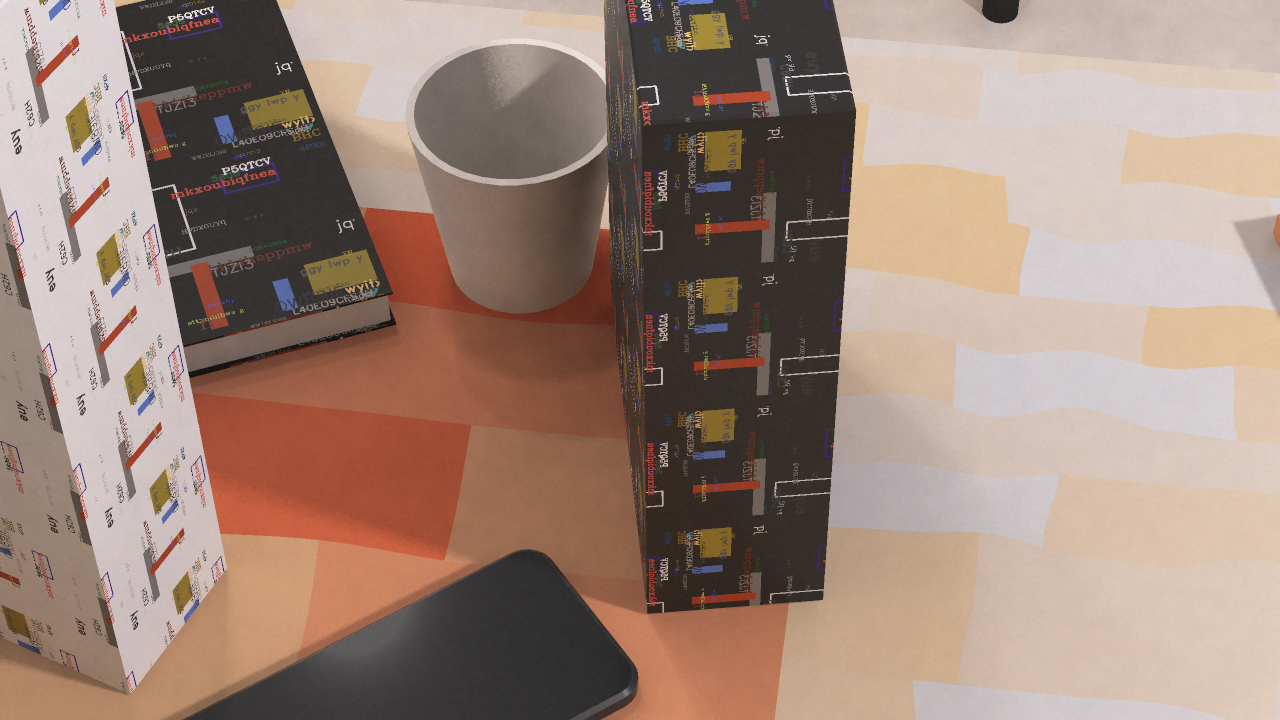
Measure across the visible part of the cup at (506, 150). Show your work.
Actual size ≈ 9.8 cm
Opposite edges: (504, 39), (510, 312)
Size in the image = √((510 − 504)² + (312 − 39)²) = 273 px
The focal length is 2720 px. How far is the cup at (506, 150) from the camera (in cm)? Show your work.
Depth = focal length × actual size / size in the image = 2720 × 9.8 / 273 = 97.6 cm
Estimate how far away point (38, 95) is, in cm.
70.9
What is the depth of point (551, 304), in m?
0.99
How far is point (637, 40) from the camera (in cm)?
75.5
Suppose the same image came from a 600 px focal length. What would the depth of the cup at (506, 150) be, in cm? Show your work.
Depth = focal length × actual size / size in the image = 600 × 9.8 / 273 = 21.5 cm
